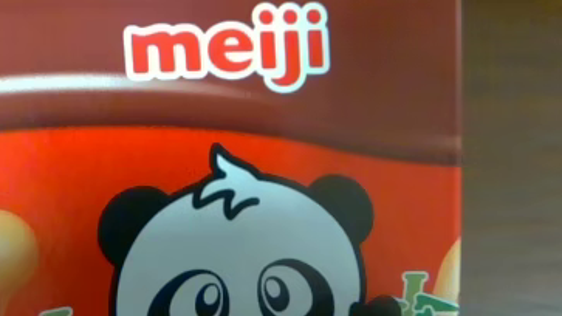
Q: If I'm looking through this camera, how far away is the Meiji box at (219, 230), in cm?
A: 6.0 centimeters
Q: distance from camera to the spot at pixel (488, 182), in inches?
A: 4.6 inches
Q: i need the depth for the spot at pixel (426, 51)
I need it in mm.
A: 64 millimeters
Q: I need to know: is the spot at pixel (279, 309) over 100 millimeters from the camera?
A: no
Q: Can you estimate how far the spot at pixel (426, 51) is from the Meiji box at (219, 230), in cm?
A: 3.3 centimeters
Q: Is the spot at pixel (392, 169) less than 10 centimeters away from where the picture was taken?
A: yes
